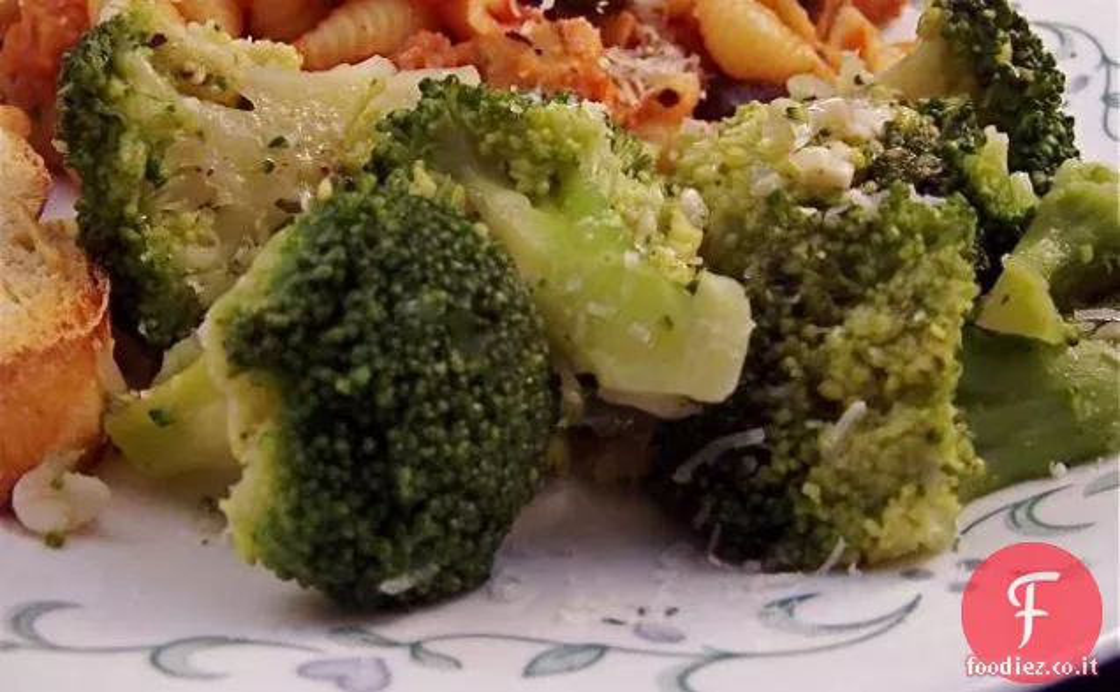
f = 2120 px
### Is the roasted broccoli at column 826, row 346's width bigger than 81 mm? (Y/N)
N

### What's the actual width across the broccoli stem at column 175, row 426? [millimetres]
Approximately 13 mm

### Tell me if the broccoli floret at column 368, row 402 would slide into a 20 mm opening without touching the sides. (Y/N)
N

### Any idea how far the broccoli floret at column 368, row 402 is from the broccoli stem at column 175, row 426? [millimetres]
Approximately 36 mm

